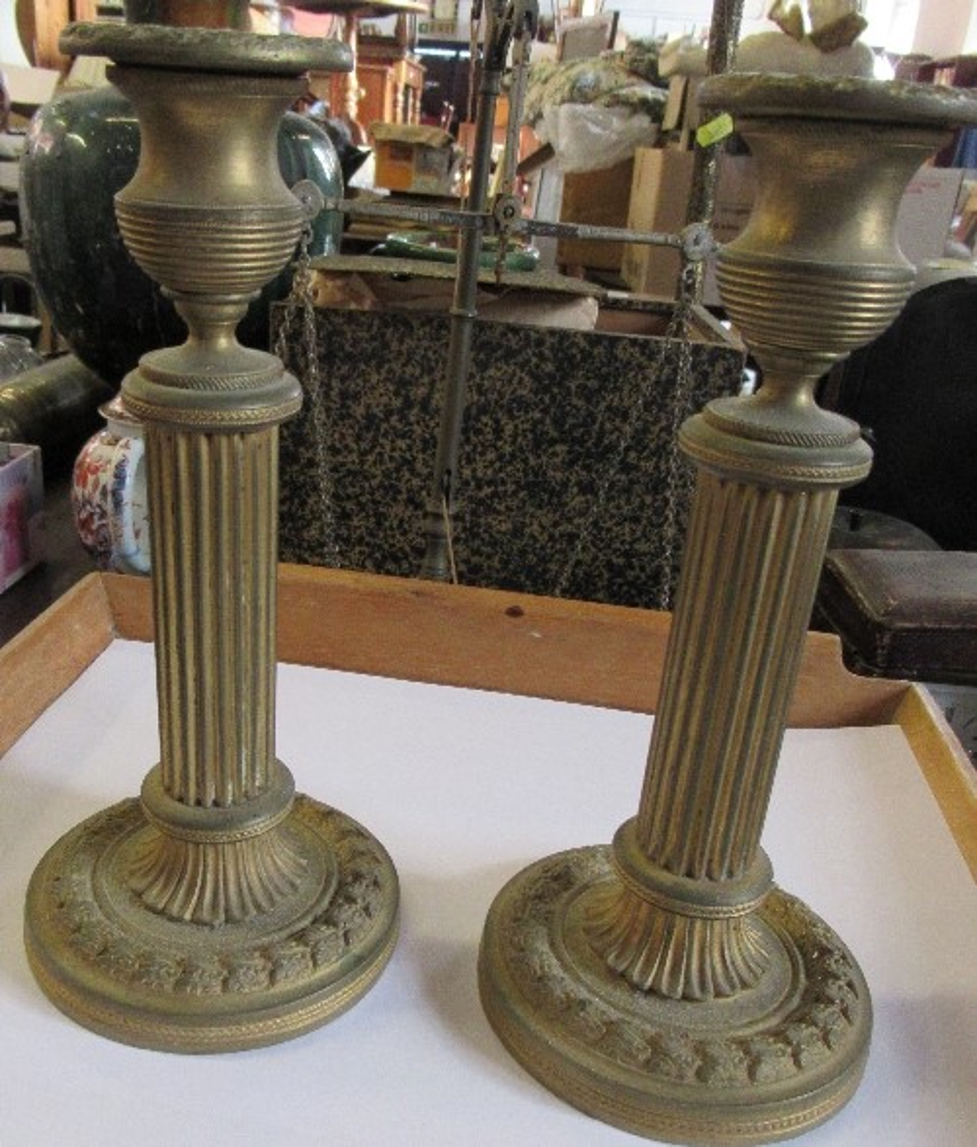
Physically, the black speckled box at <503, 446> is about 0.34m in length.
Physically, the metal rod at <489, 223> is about 0.21m in length.
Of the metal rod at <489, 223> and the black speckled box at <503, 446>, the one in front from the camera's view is the metal rod.
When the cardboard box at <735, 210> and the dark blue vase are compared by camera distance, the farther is the cardboard box.
